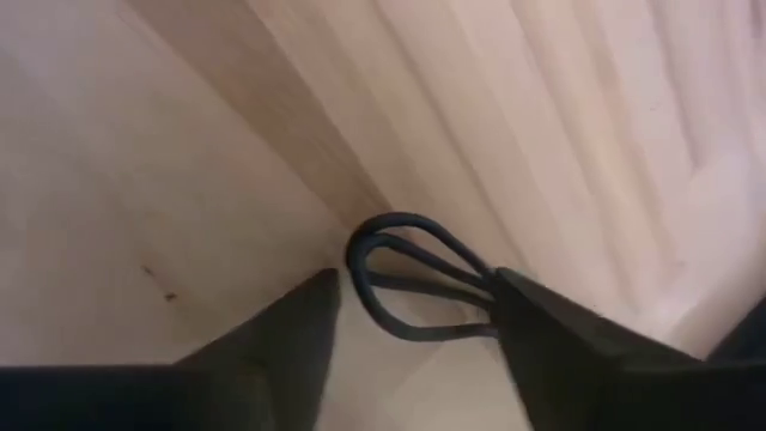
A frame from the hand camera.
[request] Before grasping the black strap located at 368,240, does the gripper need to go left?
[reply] Yes
